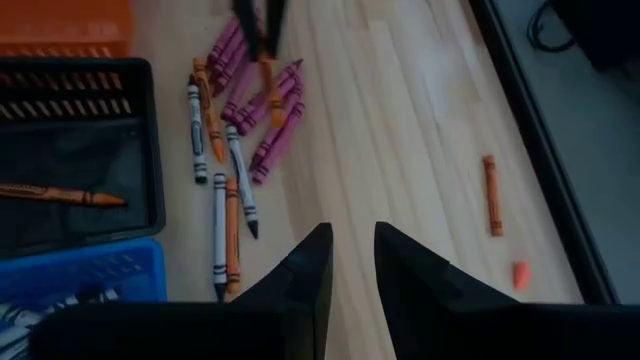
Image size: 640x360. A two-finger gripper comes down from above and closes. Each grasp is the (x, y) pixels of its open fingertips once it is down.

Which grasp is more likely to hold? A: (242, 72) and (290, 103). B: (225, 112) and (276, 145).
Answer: A

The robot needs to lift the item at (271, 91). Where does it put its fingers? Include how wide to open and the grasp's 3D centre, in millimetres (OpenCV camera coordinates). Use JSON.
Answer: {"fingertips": [[248, 99], [285, 100]], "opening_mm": 29, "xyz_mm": [-44, -65, 258]}

